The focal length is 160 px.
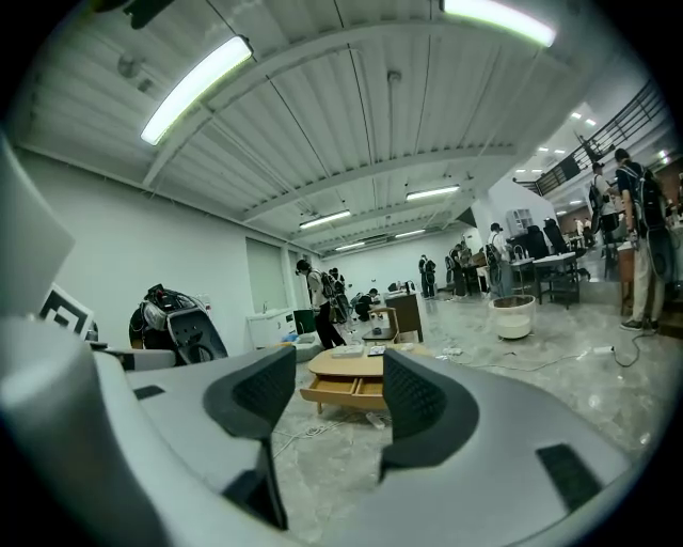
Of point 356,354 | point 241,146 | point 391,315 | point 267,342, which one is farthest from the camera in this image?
point 267,342

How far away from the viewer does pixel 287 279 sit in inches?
183.72

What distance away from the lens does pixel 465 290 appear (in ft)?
13.660

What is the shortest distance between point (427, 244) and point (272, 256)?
514.9 cm

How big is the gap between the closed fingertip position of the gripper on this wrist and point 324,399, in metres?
1.157

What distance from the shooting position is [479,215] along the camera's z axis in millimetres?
3670

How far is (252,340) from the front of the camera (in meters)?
2.747

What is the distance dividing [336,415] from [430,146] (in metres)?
3.547

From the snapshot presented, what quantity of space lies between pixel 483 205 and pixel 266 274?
5.943 m

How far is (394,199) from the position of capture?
3.610 m

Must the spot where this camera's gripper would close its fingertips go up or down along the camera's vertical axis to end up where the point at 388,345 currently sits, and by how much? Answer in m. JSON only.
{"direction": "down", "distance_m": 0.643}

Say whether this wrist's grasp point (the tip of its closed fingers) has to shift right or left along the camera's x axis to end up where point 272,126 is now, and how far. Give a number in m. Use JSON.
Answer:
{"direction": "left", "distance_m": 0.730}

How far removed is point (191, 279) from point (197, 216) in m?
1.088

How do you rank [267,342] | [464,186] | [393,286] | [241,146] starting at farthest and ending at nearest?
[393,286]
[464,186]
[267,342]
[241,146]

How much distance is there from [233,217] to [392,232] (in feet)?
14.672

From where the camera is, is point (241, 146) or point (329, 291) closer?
point (241, 146)

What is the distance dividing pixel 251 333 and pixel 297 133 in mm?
3306

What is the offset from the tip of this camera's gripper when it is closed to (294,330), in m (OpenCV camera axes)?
(-1.021, 1.316, 3.337)

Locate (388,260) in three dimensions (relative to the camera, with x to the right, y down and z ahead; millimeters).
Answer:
(1715, -341, 5473)

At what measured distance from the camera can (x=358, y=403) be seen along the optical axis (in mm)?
834

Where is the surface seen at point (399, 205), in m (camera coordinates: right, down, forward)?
(1.586, -1.699, 3.964)

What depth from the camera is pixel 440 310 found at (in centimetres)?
354.6

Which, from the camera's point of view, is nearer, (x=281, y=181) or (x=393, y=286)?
(x=281, y=181)

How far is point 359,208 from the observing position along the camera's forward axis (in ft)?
12.740

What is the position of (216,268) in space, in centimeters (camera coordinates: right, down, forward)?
(-213.3, -2.1, 239.7)

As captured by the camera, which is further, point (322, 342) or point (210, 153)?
point (322, 342)

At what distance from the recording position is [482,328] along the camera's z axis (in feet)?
6.221
